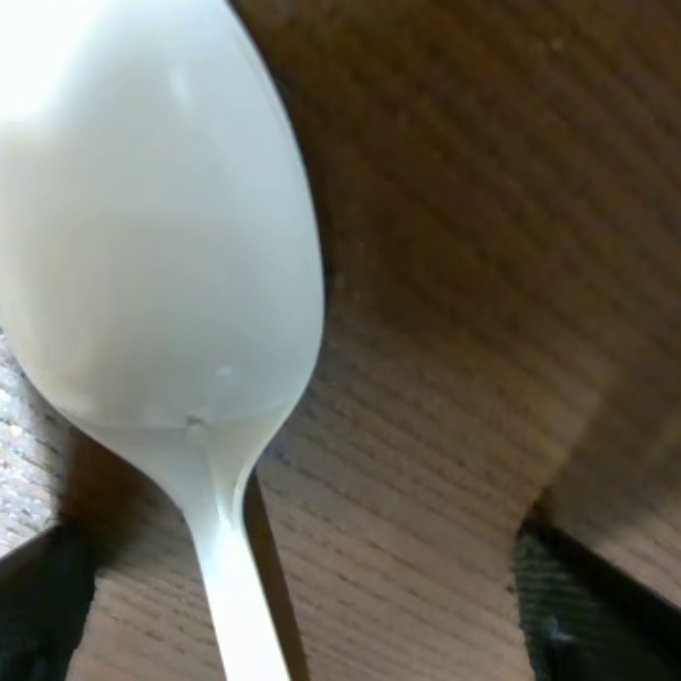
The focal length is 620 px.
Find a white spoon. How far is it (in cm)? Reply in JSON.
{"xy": [137, 186], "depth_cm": 6.5}
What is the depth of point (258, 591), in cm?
9.7
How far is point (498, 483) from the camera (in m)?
0.09
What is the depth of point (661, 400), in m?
0.08
